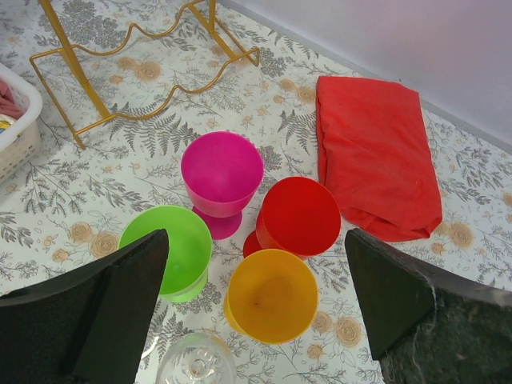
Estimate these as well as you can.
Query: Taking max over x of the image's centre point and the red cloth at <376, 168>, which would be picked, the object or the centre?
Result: the object
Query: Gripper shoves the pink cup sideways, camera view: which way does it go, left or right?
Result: left
